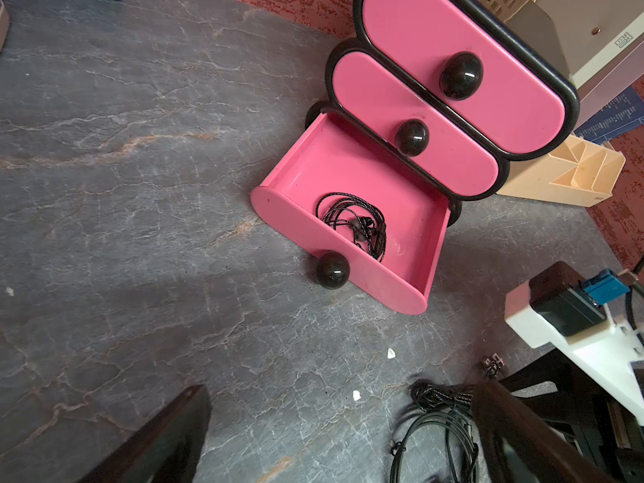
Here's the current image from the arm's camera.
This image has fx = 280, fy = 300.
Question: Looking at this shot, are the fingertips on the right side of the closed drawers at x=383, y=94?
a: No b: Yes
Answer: a

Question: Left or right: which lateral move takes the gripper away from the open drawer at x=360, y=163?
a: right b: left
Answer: b

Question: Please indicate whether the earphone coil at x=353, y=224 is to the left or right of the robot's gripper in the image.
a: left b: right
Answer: b

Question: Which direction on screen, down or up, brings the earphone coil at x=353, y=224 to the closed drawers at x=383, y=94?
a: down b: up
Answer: b

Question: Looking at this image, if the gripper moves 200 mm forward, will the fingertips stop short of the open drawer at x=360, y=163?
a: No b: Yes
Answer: b

